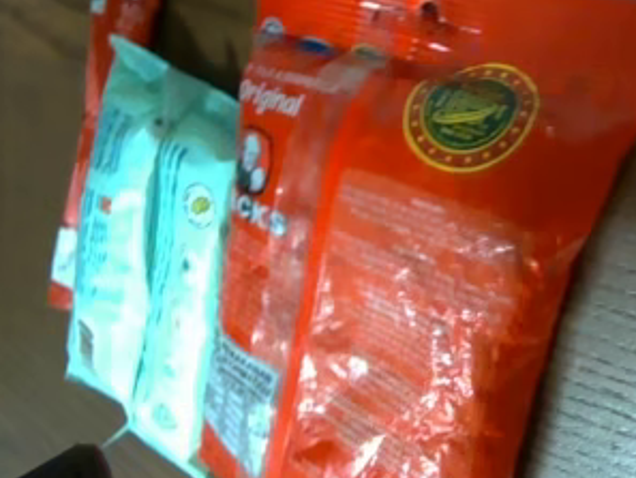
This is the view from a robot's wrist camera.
quick q: the spot at (24, 239) farther from cam than the spot at (120, 61)? -> yes
What is the depth value of the spot at (544, 200), in meters? Just the number. -> 0.129
quick q: the spot at (144, 76) under 0.1 m from the cam? -> no
If I drew a straight line from the spot at (78, 369) to the spot at (144, 76), how long would it be, in meters? Just the number. -> 0.110
